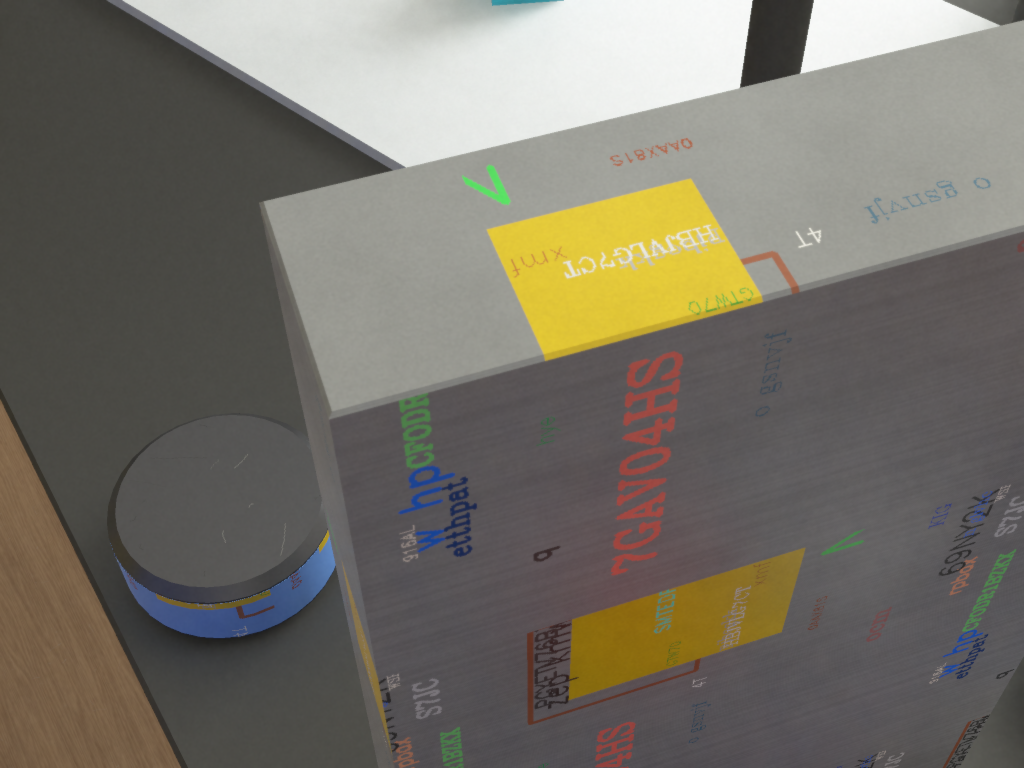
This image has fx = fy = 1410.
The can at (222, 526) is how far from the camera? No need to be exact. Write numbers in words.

fifty-two centimetres

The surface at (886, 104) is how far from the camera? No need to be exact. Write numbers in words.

twenty-seven centimetres

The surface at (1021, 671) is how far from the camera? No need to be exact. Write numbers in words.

fifty-two centimetres

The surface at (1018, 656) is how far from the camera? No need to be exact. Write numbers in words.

forty-one centimetres

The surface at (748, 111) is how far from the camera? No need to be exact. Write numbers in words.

twenty-seven centimetres

